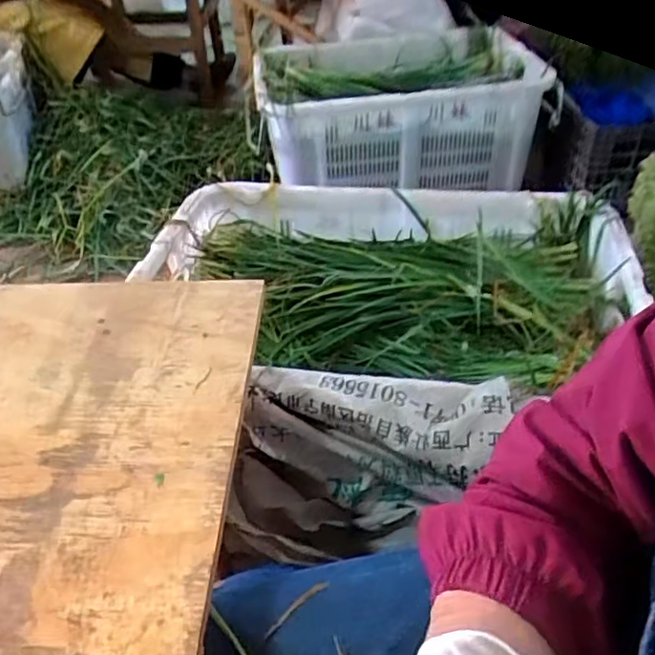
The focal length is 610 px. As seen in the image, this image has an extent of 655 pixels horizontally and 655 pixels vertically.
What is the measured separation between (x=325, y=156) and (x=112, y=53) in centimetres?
91.1

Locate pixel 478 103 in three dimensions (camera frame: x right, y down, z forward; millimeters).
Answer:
(314, -465, 1273)

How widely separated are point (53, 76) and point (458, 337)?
1412 millimetres

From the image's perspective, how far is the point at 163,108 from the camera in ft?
5.768

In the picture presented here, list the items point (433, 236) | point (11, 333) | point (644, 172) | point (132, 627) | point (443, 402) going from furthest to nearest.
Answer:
point (644, 172)
point (433, 236)
point (443, 402)
point (11, 333)
point (132, 627)

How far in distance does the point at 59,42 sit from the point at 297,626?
1.630 meters

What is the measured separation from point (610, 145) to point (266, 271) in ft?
2.492

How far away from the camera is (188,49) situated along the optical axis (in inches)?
72.42

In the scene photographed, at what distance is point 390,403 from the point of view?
636 millimetres

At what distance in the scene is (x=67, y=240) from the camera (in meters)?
1.506

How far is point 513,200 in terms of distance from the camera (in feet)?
3.007

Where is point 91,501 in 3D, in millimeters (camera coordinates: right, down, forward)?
(-152, 112, 395)

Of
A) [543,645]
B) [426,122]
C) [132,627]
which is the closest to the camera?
[543,645]

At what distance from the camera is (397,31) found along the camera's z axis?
137.2 centimetres

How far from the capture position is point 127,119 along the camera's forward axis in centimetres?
165.1

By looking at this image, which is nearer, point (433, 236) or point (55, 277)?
point (433, 236)

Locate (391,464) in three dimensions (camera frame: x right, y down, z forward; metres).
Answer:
(0.073, 0.154, 0.690)

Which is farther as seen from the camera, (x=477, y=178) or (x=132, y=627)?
(x=477, y=178)

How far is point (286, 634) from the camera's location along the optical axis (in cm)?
42.3

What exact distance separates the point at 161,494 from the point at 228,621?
114 mm

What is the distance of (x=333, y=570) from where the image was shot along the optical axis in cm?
48.1

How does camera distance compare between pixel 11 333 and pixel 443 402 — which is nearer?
pixel 11 333

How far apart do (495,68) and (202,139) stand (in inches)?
29.26
